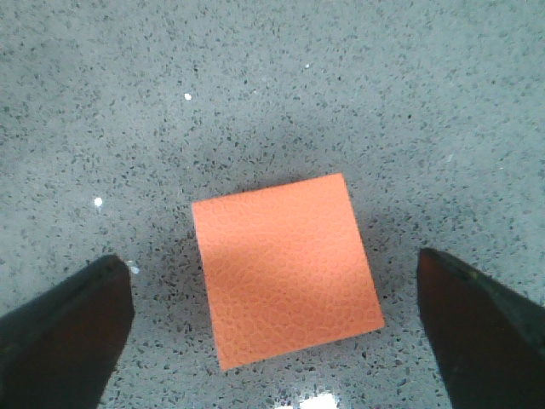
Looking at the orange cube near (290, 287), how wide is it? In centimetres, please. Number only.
5.8

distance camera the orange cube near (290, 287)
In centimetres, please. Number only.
14.8

